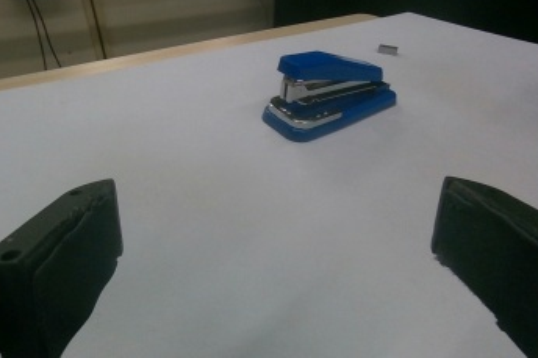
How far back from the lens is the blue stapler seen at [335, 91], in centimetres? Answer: About 29.8 centimetres.
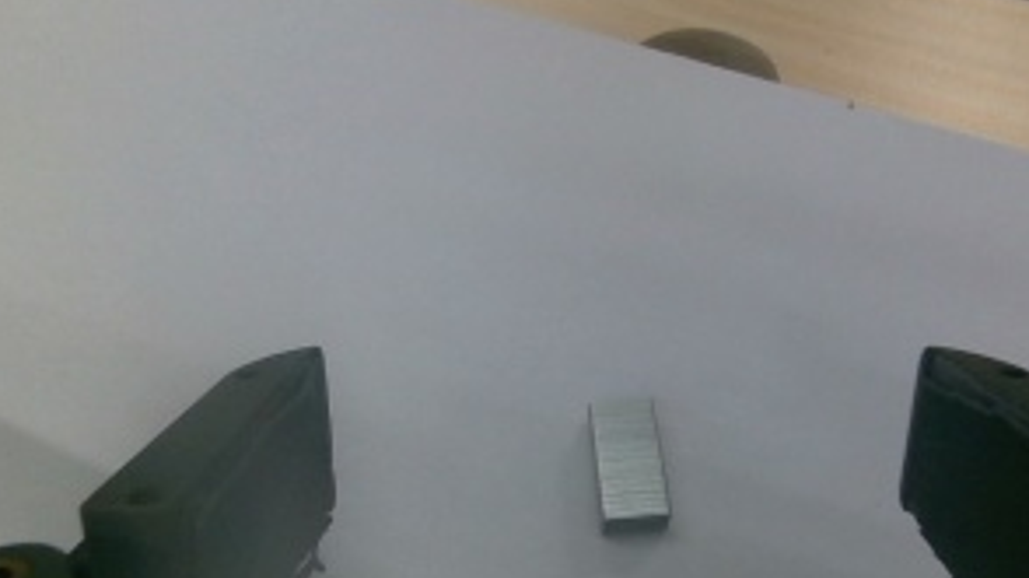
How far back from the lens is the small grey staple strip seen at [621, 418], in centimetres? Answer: About 14.9 centimetres.
